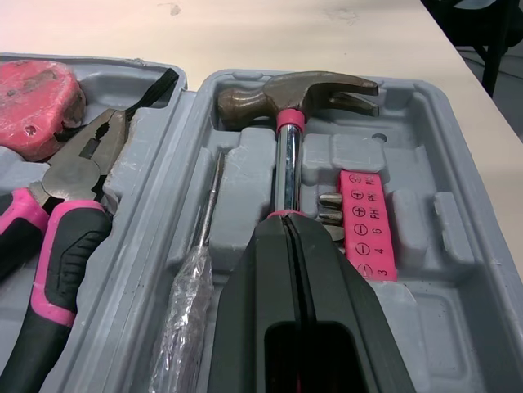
- Grasp planning: width of the pink bit holder?
- In reality, the pink bit holder is 1.6 centimetres wide.
- How far is the pink bit holder to the red tape measure?
- The Euclidean distance from the pink bit holder to the red tape measure measures 15.9 centimetres.
- So how far away from us is the hammer in this picture?
- Looking through the camera, the hammer is about 13.2 centimetres away.
